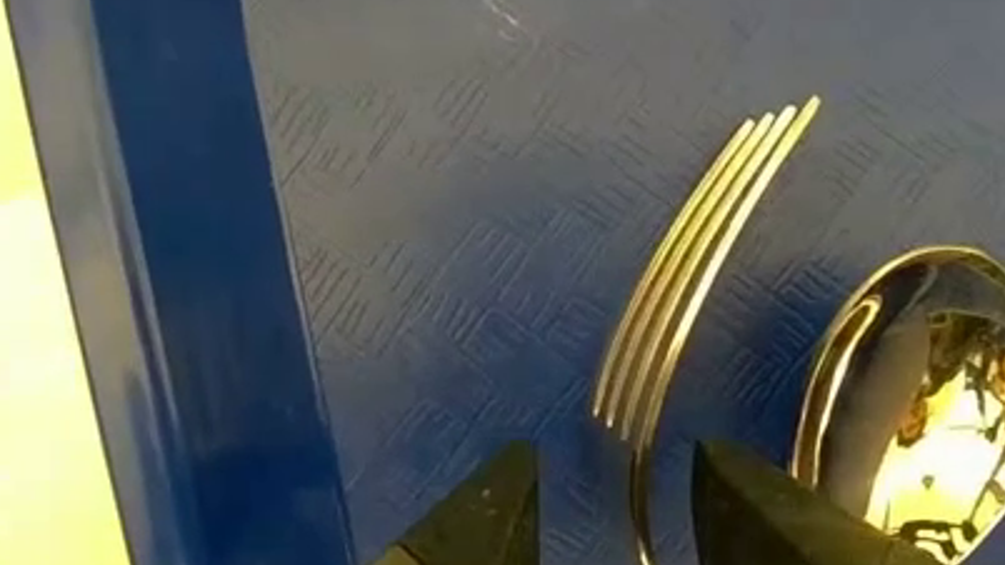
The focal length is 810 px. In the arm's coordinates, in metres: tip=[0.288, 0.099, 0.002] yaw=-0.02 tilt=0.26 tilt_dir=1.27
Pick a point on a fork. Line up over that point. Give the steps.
Fork: at (688, 258)
Going straight down, the gripper lands at: (597, 455)
Gap right in the picture: about 0.013 m
Gap up in the picture: about 0.029 m
Picture right, in the arm's axes = (cos(yaw), sin(yaw)) = (cos(-0.02), sin(-0.02)) = (1.000, -0.020)
Picture up, in the arm's axes = (-sin(yaw), cos(yaw)) = (0.020, 1.000)
Move = gap right * picture right + gap up * picture up = 0.013 * (1.000, -0.020) + 0.029 * (0.020, 1.000) = (0.014, 0.029) m
Goal = tip + move = (0.288, 0.099) + (0.014, 0.029) = (0.302, 0.128) m
Distance to move = sqrt(0.014^2 + 0.029^2) = 0.032 m
Lined up before the move (within 0.02 m)? 0.032 >= 0.02, so no
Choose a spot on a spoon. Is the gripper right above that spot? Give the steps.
Spoon: at (926, 378)
Going straight down, the gripper lands at: (597, 455)
Gap right in the picture: about 0.037 m
Gap up in the picture: about 0.015 m
Picture right, in the arm's axes = (cos(yaw), sin(yaw)) = (cos(-0.02), sin(-0.02)) = (1.000, -0.020)
Picture up, in the arm's axes = (-sin(yaw), cos(yaw)) = (0.020, 1.000)
Move = gap right * picture right + gap up * picture up = 0.037 * (1.000, -0.020) + 0.015 * (0.020, 1.000) = (0.037, 0.014) m
Goal = tip + move = (0.288, 0.099) + (0.037, 0.014) = (0.325, 0.113) m
Distance to move = sqrt(0.037^2 + 0.014^2) = 0.040 m
Lined up (within 0.02 m)? 0.040 >= 0.02, so no
